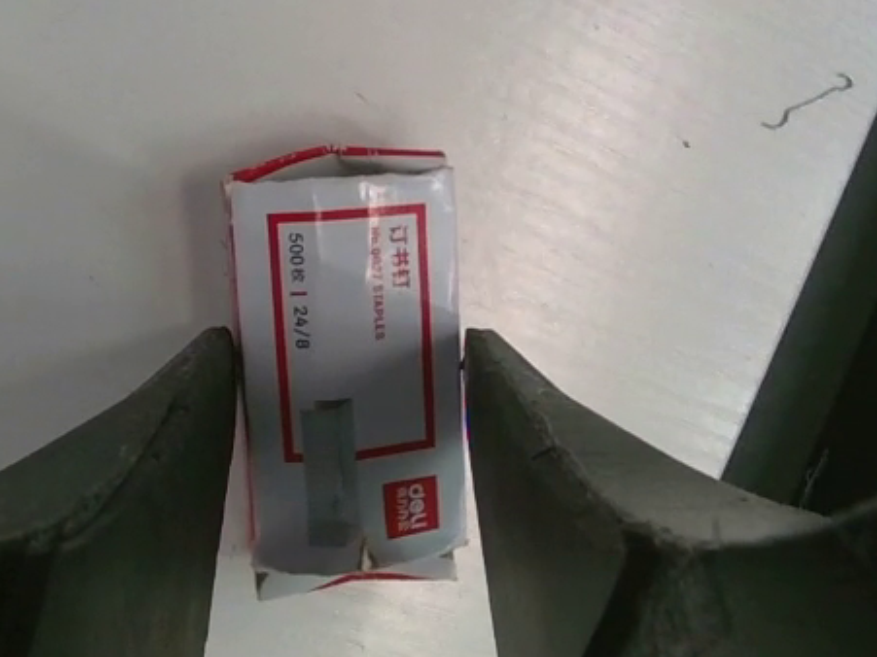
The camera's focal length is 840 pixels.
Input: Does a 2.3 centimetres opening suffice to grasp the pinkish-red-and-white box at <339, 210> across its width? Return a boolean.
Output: False
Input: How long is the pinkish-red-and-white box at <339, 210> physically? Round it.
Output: 7 centimetres.
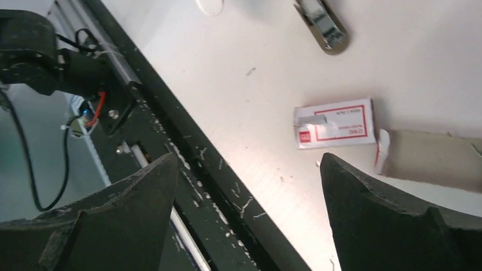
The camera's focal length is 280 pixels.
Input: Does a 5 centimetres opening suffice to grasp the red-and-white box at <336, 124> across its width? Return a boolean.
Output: True
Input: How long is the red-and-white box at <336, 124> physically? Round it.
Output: 7 centimetres.
